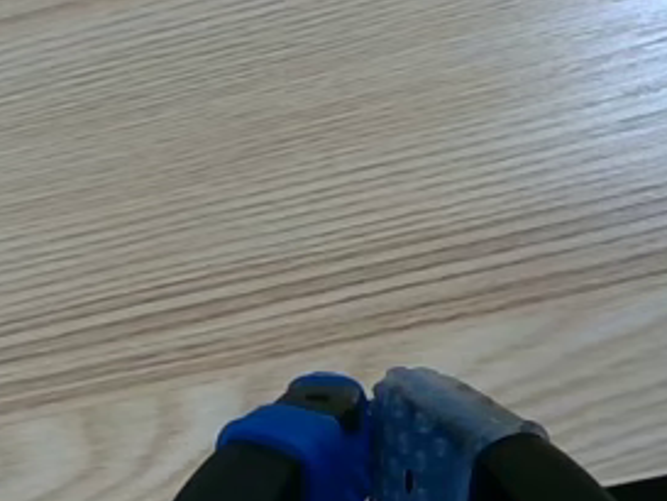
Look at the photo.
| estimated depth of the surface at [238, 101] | 20.4 centimeters. |
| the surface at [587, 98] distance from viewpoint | 19.6 centimeters. |
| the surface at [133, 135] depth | 20.4 centimeters. |
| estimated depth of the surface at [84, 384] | 19.1 centimeters. |
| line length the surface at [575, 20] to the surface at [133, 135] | 9.3 centimeters. |
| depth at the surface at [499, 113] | 19.7 centimeters. |
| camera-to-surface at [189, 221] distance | 19.8 centimeters. |
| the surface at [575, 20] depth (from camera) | 20.0 centimeters. |
